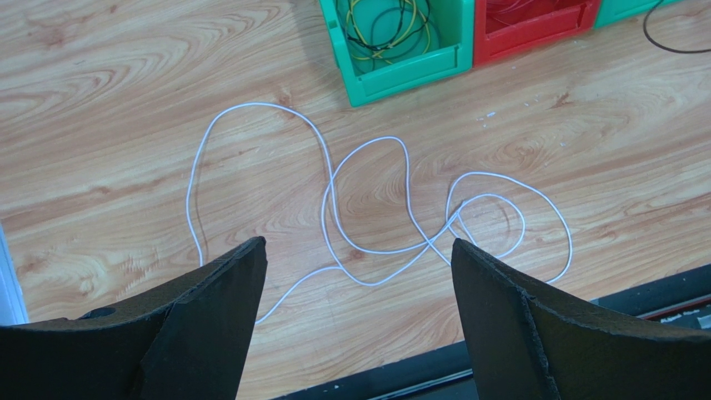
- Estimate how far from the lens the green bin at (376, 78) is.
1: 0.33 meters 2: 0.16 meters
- 1
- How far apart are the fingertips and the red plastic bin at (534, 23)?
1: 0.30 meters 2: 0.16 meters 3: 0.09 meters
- 1
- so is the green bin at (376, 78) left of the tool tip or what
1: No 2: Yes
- 1
